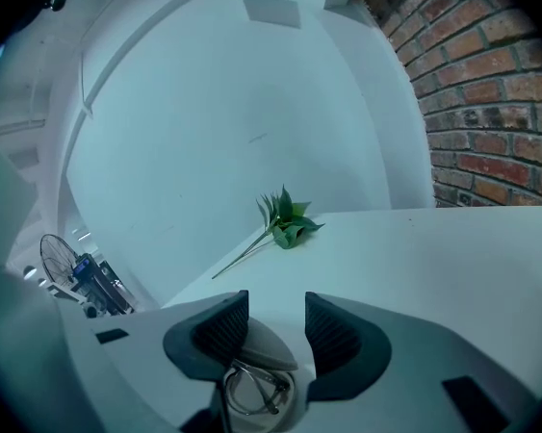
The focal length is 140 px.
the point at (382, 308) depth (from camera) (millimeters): 122
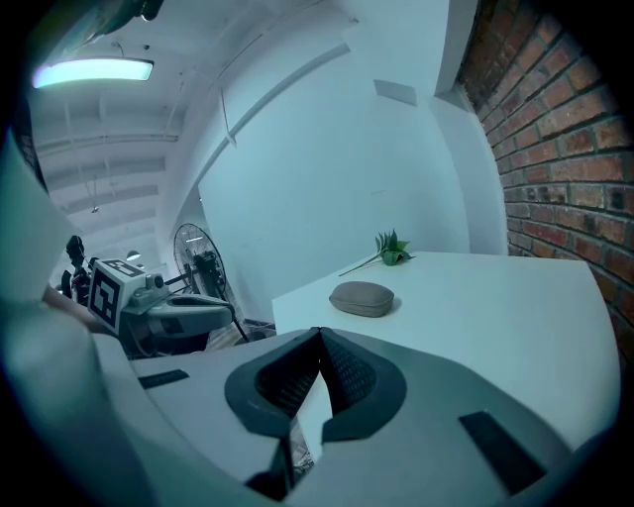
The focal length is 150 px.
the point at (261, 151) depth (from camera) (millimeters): 1037
